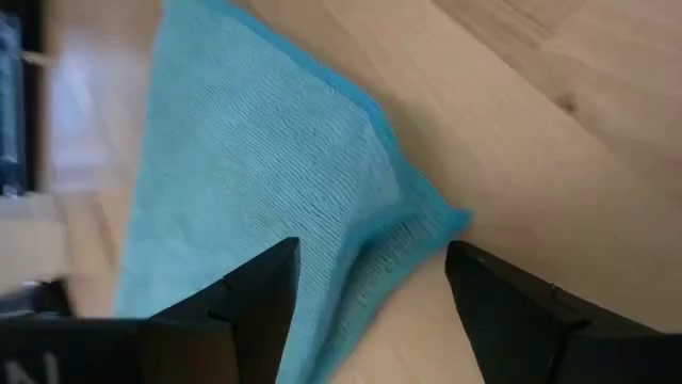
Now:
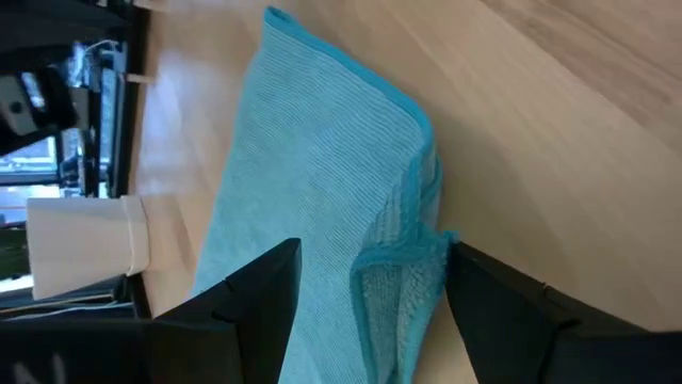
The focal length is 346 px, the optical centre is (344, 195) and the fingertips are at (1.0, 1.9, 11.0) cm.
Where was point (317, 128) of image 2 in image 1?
[229, 97]
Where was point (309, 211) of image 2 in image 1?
[230, 185]
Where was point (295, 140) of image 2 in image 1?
[209, 112]
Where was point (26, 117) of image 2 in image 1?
out of view
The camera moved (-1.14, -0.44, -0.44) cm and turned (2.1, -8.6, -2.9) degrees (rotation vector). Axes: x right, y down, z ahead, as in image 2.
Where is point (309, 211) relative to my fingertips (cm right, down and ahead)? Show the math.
Same point in image 1: (230, 185)
Lens distortion: small
Corrected for the turn = (230, 185) rotated by (-2.1, 8.6, 2.9) degrees = (286, 194)
Parallax in x = 286 - 309 = -23 px
Pixels from centre = 286 - 344 = -58 px
Depth = (focal length · move right - pixels from centre · move ahead) / parallax = (346 · (-1.14) - (-58) · (-0.44)) / (-23) = (-394.44 - 25.52) / (-23) = -419.96 / (-23) = 18.3 cm
Right of the camera = (x - centre x) · depth / focal length = (309 - 344) · 18.3 / 346 = -1.9 cm
Down from the camera = (y - centre y) · depth / focal length = (211 - 195) · 18.3 / 346 = 0.8 cm
Offset = (right, down, depth) - fingertips = (-1.9, 0.8, 18.3) - (1.0, 1.9, 11.0) = (-2.9, -1.1, 7.3) cm
Between the fingers? no
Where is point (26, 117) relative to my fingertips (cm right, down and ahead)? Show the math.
Same point in image 1: out of view, so can't triangulate
Depth by eye ≈ 18.5 cm
Right of the camera ≈ -17.2 cm
Down from the camera ≈ -4.2 cm
Offset = (right, down, depth) - fingertips = (-17.2, -4.2, 18.5) - (1.0, 1.9, 11.0) = (-18.2, -6.1, 7.5) cm
Between the fingers? no
